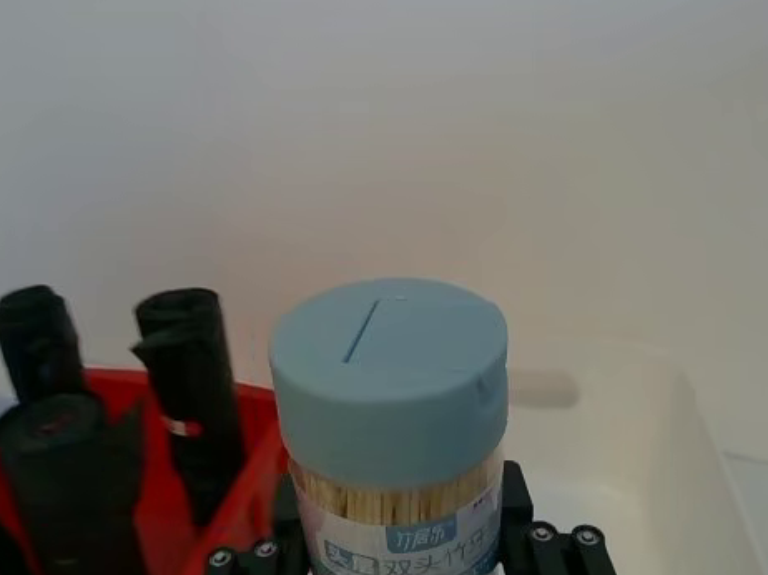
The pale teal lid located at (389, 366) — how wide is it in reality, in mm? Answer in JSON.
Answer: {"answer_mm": 41}
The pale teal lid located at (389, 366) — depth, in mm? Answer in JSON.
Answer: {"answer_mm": 113}
